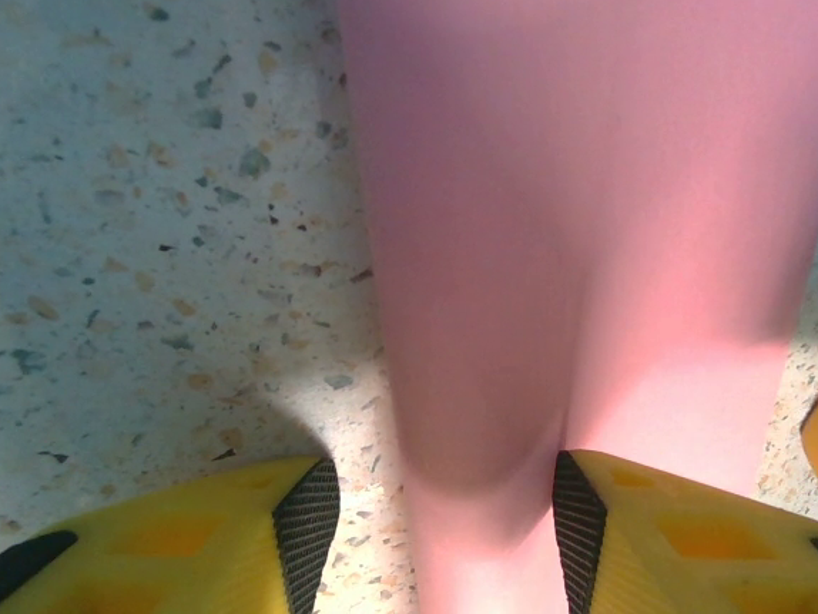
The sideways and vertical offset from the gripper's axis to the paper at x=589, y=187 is 2.2 cm to the right and 4.6 cm up.
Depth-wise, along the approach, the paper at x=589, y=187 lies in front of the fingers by 1.3 cm.
